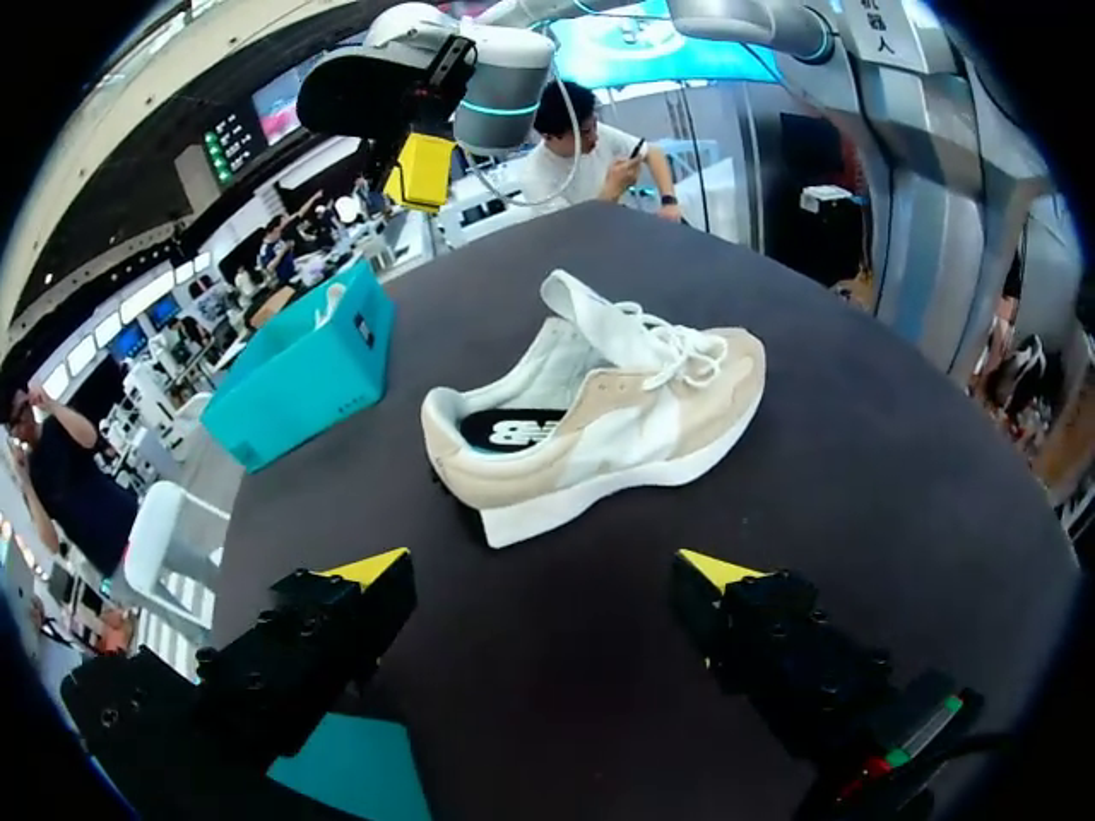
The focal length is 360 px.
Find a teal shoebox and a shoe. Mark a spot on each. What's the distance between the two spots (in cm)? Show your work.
Teal shoebox: at (301, 377), depth ≈ 40.8 cm
Shoe: at (621, 401), depth ≈ 21.6 cm
Gap in the image plane ≈ 37.6 cm
Depth gap = 40.8 − 21.6 = 19.2 cm
Distance = √(gap in the image plane² + depth gap²) = √(37.6² + 19.2²) = 42.2 cm
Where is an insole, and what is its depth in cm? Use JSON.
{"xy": [500, 428], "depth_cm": 25.2}
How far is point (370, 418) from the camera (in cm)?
45.4
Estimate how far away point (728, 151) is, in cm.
167.4
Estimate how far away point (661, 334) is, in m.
0.242
